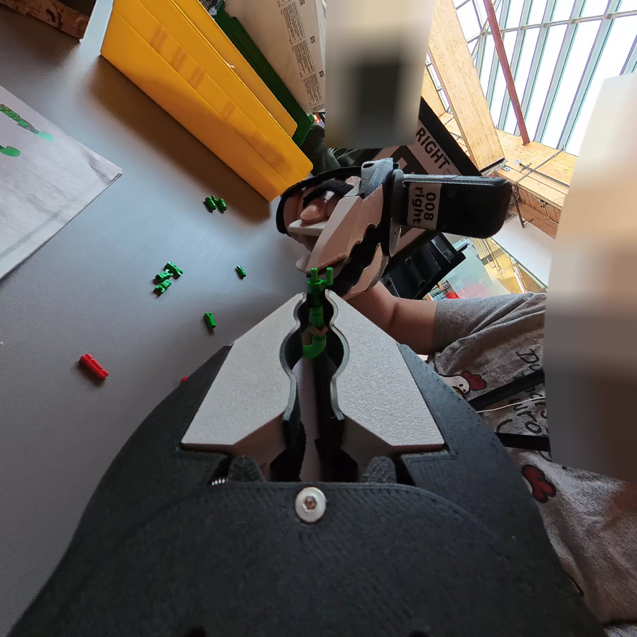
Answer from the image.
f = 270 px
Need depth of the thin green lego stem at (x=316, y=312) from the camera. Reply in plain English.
The distance between the lens and the thin green lego stem at (x=316, y=312) is 143 mm.
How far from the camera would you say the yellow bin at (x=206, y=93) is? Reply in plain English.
From where the picture was taken, the yellow bin at (x=206, y=93) is about 354 mm away.
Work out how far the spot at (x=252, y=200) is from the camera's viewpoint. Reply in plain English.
The spot at (x=252, y=200) is at a depth of 439 mm.
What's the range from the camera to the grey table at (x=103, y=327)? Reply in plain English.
The grey table at (x=103, y=327) has a depth from the camera of 160 mm.
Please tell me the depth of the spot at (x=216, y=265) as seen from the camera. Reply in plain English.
Seen from the camera, the spot at (x=216, y=265) lies at a depth of 275 mm.
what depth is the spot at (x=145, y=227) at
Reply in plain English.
As far as I can tell, the spot at (x=145, y=227) is 227 mm from the camera.
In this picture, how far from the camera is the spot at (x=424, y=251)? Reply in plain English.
The distance between the camera and the spot at (x=424, y=251) comes out to 1492 mm.
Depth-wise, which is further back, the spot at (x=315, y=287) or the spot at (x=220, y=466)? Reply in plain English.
In this photo, of the spot at (x=315, y=287) and the spot at (x=220, y=466), the more distant one is the spot at (x=315, y=287).
